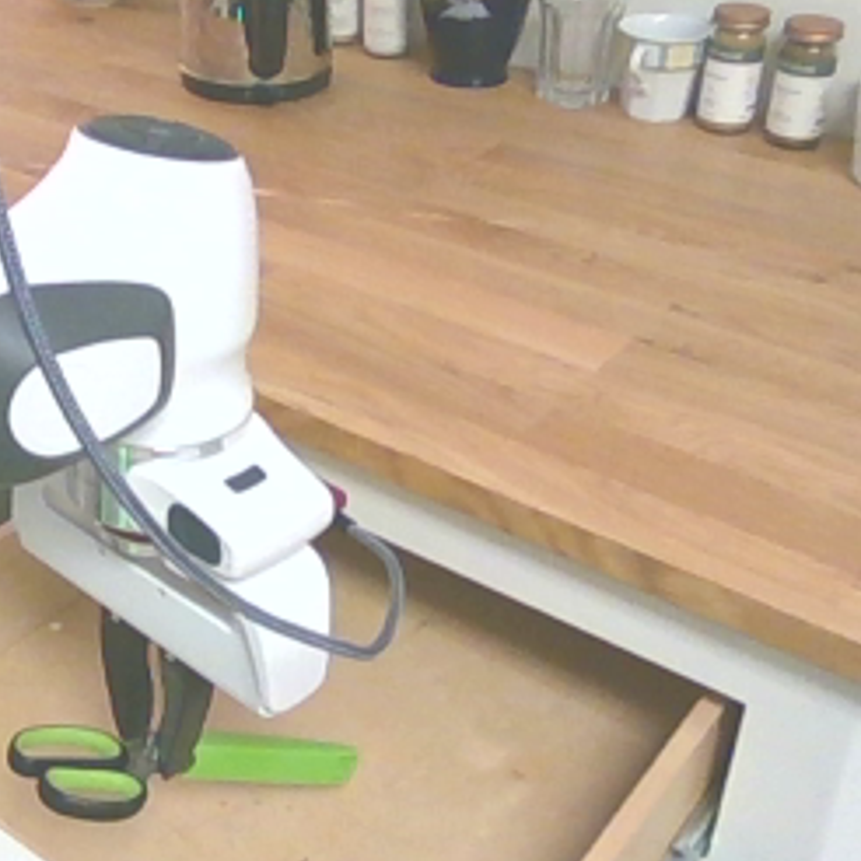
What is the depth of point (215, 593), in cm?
61.5
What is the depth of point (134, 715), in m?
0.710
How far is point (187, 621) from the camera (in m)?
0.634
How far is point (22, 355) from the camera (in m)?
0.490
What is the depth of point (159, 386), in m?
0.538
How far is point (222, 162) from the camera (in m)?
0.542
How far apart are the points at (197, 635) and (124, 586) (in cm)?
5.2
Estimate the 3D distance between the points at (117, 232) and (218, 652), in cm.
21.1
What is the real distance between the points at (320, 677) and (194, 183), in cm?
23.4
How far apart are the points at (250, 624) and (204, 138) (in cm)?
21.2
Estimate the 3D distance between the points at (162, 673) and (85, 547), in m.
0.074
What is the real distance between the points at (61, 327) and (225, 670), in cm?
20.7
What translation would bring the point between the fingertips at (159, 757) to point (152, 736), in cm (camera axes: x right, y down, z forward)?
-0.4, -1.1, 0.3
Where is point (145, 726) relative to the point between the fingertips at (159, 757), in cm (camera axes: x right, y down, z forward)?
-0.7, -1.8, -0.6
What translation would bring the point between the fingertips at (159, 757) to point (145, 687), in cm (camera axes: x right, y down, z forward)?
-0.6, -4.2, -1.8
